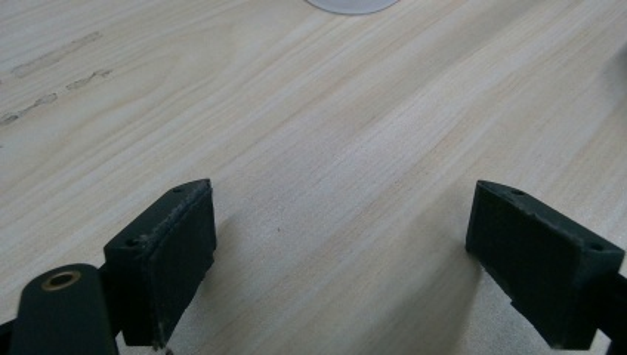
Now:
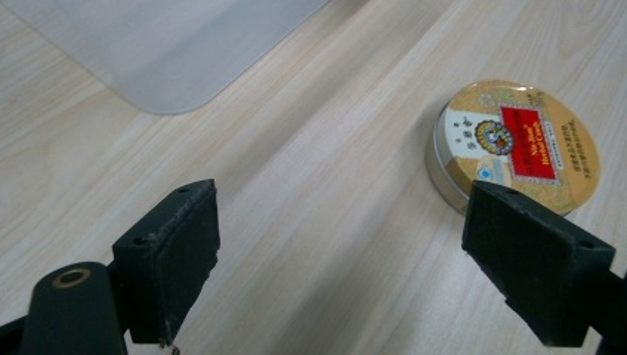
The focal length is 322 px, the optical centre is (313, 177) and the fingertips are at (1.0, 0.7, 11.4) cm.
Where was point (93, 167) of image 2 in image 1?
[272, 48]
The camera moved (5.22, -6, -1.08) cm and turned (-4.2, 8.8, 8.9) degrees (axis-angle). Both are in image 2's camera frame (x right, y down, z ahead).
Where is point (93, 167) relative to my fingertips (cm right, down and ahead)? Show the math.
Match in image 1: (272, 48)
Lens distortion: small
Corrected for the turn = (272, 48) rotated by (4.2, -8.8, -8.9) degrees = (195, 27)
Parallax in y = 27 − 167 = -140 px
Pixels from centre = 27 − 177 = -150 px
Depth = (focal length × move down − pixels from centre × move ahead) / parallax = (322 × (-6) − (-150) × (-1.08)) / (-140) = (-1932 − 162) / (-140) = -2094 / (-140) = 15.0 cm
Right of the camera = (x − centre x) × depth / focal length = (93 − 313) × 15.0 / 322 = -10.2 cm
Down from the camera = (y − centre y) × depth / focal length = (167 − 177) × 15.0 / 322 = -0.5 cm
Offset = (right, down, depth) − fingertips = (-10.2, -0.5, 15.0) − (1.0, 0.7, 11.4) = (-11.2, -1.2, 3.6) cm
Is that point where the fingertips would close? no
